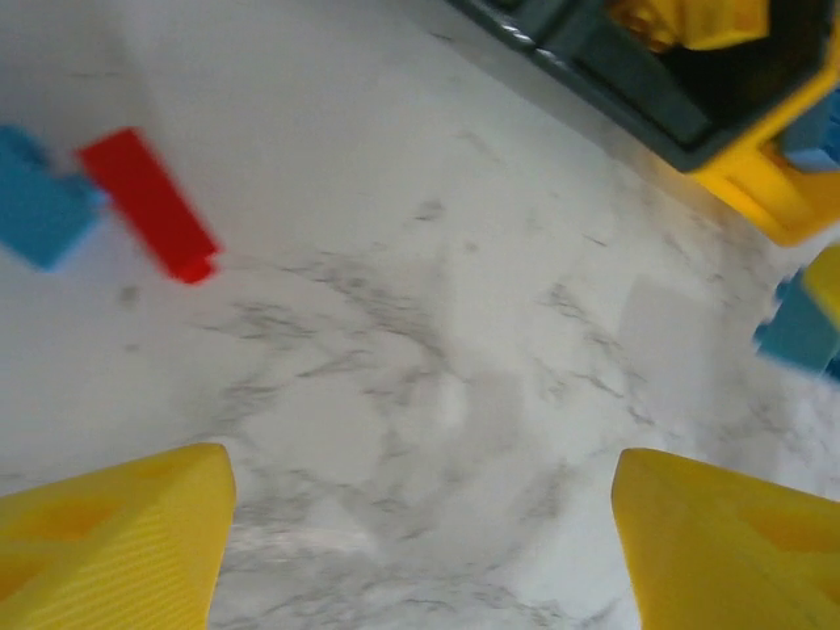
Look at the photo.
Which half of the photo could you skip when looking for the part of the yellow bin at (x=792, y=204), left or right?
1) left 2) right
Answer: 1) left
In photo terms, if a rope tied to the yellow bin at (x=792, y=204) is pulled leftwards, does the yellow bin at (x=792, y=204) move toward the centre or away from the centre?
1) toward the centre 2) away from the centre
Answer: 1) toward the centre
